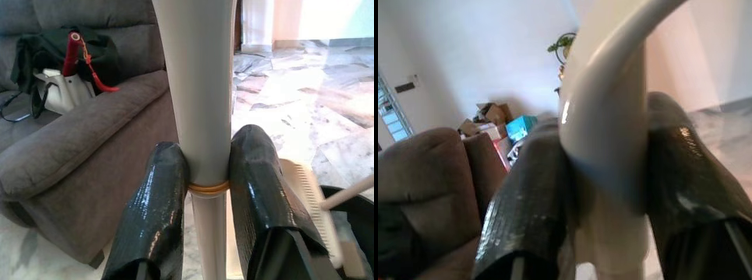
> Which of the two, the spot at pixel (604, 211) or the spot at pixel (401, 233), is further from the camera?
spot at pixel (401, 233)
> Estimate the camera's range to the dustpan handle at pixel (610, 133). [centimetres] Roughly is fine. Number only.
7
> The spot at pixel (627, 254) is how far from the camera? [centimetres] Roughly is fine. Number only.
9
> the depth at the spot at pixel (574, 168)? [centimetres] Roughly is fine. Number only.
8
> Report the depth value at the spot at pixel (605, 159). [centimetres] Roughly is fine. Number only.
7
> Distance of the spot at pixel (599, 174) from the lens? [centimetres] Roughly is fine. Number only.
7
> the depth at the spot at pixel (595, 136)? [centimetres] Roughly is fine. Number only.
7
